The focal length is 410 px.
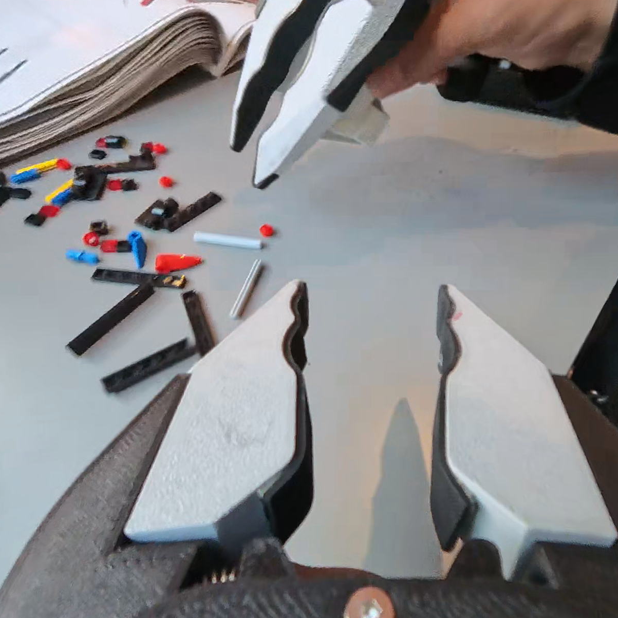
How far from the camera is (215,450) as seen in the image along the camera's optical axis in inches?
3.07

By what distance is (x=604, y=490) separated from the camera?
6.0 centimetres

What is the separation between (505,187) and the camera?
10.65 inches

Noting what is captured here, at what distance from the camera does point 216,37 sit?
1.180ft

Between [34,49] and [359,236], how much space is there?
0.28 m

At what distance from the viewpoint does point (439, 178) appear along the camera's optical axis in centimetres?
28.0

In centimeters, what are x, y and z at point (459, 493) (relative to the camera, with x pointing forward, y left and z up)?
(6.5, -2.6, -3.1)

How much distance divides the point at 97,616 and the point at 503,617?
0.05 meters

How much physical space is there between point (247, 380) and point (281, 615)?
4.9 centimetres

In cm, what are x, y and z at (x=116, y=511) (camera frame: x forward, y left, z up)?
(7.0, 2.9, -3.2)

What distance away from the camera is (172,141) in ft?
1.06

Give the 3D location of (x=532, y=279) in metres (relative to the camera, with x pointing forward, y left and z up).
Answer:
(0.220, -0.130, 0.017)

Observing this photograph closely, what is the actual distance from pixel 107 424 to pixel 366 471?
113mm

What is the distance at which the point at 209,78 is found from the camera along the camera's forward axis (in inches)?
14.87

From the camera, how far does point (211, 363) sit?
100 mm

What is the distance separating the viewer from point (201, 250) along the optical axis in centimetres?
25.3
